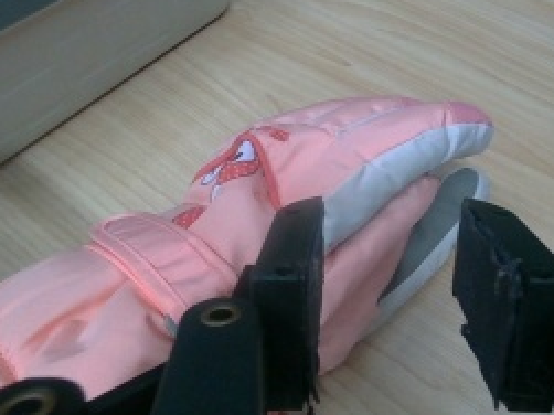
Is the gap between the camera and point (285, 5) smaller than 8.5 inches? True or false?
false
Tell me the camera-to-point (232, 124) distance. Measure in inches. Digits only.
12.3
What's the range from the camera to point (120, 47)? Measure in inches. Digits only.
12.7
